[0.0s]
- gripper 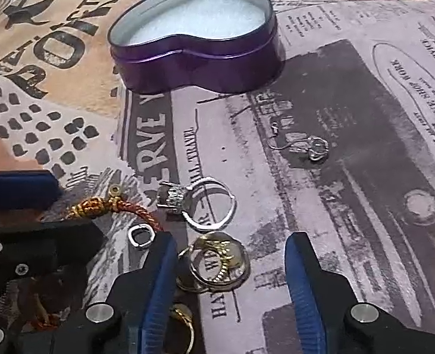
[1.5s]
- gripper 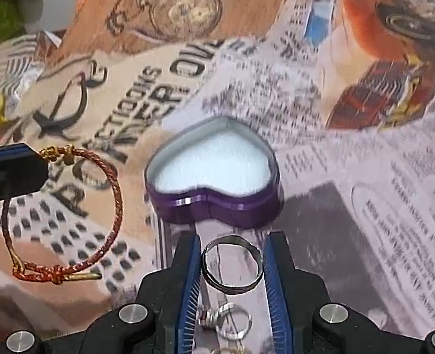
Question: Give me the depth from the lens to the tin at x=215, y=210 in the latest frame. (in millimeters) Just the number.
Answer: 266

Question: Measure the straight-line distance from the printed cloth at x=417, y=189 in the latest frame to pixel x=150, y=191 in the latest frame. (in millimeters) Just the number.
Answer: 207

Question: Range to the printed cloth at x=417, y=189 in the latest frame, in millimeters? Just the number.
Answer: 259

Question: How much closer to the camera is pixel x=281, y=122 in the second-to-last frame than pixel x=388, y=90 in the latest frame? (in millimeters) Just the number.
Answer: 209

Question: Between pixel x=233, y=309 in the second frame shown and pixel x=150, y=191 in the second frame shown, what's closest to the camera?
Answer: pixel x=233, y=309 in the second frame shown

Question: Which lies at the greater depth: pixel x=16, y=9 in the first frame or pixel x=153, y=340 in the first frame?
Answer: pixel x=16, y=9 in the first frame

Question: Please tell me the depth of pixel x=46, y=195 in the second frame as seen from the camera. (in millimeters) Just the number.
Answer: 283

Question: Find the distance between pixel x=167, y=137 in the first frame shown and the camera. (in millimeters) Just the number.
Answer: 181

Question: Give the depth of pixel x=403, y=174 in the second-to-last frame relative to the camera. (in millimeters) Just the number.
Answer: 140

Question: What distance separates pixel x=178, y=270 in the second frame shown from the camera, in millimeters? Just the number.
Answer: 99

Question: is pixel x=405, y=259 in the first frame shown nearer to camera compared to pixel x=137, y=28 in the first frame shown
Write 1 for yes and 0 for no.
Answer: 1

